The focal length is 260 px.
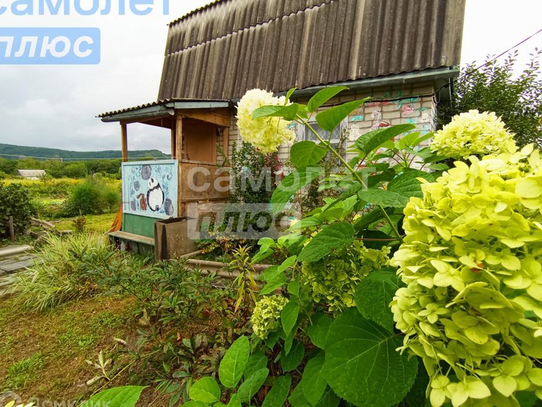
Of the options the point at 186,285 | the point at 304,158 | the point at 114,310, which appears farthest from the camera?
the point at 114,310

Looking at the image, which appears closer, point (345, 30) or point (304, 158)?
point (304, 158)

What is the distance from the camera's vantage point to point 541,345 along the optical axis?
0.33m

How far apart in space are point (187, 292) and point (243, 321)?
68cm

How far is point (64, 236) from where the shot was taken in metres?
5.64

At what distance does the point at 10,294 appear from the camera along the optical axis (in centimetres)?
344

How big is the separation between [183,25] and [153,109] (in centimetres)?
396

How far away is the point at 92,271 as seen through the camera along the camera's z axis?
2473mm

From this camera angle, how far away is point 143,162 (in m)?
5.16

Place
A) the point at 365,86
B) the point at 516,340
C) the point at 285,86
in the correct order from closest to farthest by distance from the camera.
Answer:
the point at 516,340 → the point at 365,86 → the point at 285,86

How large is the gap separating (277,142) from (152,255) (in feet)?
14.0

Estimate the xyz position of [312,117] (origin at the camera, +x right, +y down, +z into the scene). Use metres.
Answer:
(0.77, -1.57, 4.68)

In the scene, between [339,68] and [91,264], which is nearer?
[91,264]

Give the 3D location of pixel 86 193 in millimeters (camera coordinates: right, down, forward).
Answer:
(-7152, -379, 10175)

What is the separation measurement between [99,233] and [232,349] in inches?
255

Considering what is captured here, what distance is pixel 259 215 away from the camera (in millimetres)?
4603

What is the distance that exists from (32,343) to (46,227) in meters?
5.91

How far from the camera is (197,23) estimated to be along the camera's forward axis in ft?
21.9

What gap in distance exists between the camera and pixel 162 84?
6839mm

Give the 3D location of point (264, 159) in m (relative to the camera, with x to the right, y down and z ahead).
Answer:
(-0.12, -0.80, 4.73)

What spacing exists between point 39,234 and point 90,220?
243cm

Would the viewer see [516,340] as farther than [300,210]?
No

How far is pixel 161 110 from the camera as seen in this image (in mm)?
4457
